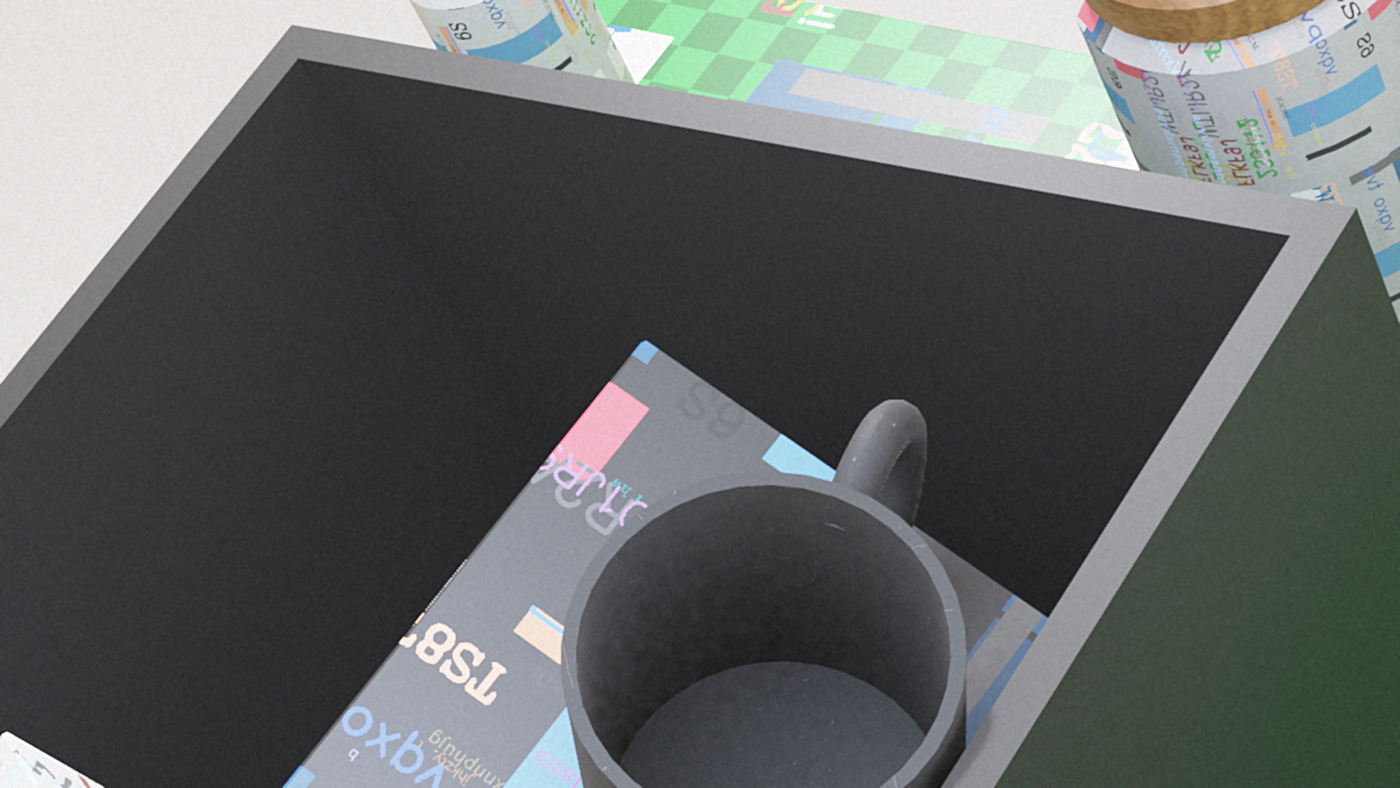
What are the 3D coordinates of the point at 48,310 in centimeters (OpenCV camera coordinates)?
(-39.7, -5.1, 251.2)

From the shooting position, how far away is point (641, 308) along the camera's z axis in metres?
1.007

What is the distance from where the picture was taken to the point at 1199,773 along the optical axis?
2.706ft

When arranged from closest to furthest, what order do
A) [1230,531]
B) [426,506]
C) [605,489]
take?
[1230,531], [605,489], [426,506]

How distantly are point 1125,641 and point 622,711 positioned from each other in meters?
0.114

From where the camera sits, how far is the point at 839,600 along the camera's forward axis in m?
0.839

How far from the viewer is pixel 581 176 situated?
0.974m

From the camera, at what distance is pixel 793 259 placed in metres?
0.950

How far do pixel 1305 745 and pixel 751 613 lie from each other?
11.9 cm

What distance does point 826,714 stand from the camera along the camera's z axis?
86.6cm

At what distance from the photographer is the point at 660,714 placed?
868mm

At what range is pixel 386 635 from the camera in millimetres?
1068

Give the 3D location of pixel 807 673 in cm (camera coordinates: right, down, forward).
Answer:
(2.3, 5.9, 87.0)

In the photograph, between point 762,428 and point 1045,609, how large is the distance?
0.145m

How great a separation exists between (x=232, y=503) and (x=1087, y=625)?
298mm

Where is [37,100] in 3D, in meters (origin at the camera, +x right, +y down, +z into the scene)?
(-0.428, -0.190, 2.669)

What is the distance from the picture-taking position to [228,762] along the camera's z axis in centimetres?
103.0

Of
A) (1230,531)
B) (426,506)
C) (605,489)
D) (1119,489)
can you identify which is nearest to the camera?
(1230,531)

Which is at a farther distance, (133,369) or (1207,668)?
(133,369)

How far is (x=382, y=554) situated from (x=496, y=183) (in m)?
0.116

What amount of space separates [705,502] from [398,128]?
0.758 ft

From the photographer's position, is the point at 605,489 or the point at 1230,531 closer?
the point at 1230,531
